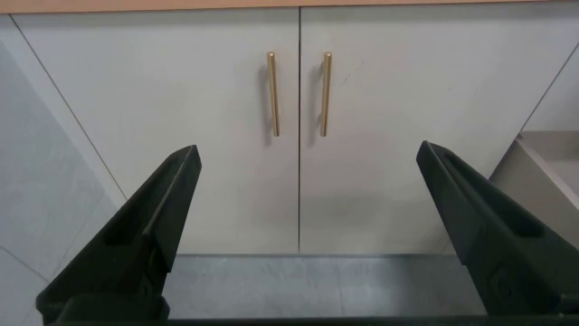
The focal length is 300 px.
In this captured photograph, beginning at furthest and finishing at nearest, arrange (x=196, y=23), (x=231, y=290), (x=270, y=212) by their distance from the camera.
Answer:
(x=231, y=290) > (x=270, y=212) > (x=196, y=23)

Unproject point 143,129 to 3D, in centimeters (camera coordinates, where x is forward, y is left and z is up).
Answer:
(49.3, 24.0, 6.4)

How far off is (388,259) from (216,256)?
0.517 metres

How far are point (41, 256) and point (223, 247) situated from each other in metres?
0.375

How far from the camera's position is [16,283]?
1.443ft

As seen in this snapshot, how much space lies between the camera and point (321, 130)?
0.478 m

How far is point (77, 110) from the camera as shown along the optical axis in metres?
0.465

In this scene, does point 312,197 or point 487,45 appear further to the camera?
point 312,197

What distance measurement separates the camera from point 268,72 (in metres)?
0.424

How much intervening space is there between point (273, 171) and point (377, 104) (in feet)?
0.742

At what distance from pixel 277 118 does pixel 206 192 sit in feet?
0.818

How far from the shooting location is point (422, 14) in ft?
1.215

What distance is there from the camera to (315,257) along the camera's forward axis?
0.884m

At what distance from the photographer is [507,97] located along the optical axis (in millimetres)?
460

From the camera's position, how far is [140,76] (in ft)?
1.400

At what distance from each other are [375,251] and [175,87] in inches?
24.90

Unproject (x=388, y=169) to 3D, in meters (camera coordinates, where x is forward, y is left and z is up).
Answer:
(0.570, -0.199, -0.006)

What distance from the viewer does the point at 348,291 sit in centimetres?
81.9

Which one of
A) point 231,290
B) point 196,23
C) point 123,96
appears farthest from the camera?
point 231,290

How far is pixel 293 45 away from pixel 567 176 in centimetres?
62.7

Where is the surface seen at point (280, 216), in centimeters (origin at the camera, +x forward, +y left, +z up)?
(67.3, 1.5, -11.4)

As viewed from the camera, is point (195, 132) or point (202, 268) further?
point (202, 268)

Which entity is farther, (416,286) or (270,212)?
(416,286)
